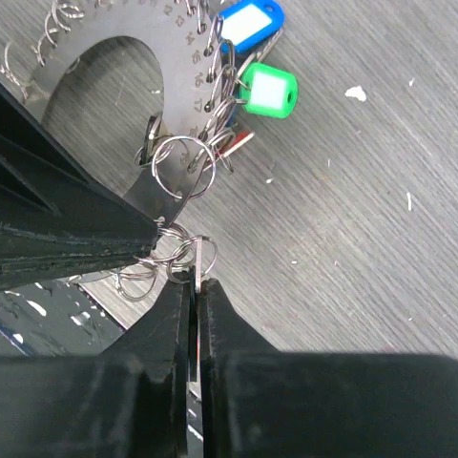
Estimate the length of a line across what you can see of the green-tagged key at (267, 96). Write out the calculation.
Physical size ≈ 2.2 cm
Endpoints: (263, 115), (274, 67)
Apparent size = sqrt((274 - 263)^2 + (115 - 67)^2) = 49 px
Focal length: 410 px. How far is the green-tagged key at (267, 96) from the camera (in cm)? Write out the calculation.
Depth = focal length * physical size / apparent size = 410 * 2.2 / 49 = 18.4 cm
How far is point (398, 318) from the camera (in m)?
0.24
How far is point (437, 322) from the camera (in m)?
0.24
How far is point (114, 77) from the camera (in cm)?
22.0
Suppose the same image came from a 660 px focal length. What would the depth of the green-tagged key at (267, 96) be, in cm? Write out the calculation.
Depth = focal length * physical size / apparent size = 660 * 2.2 / 49 = 29.6 cm
